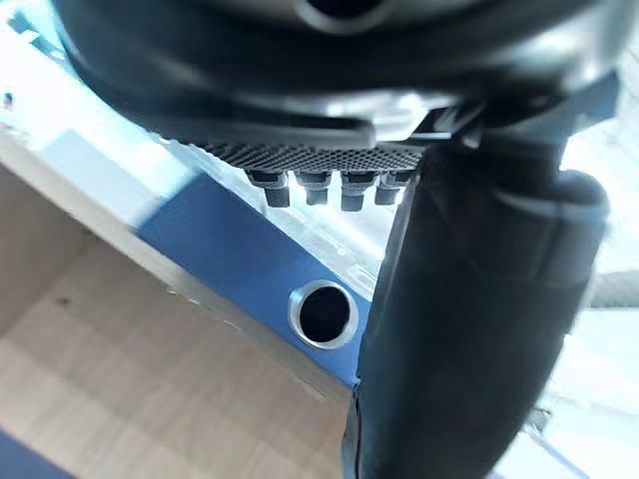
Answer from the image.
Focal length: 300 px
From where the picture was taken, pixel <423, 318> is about 5.8 centimeters away.
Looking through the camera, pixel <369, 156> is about 7.4 centimeters away.
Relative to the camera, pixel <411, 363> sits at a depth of 6.2 centimeters.
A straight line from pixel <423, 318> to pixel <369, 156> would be 4.1 centimeters long.
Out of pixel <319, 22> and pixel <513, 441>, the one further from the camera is pixel <513, 441>.
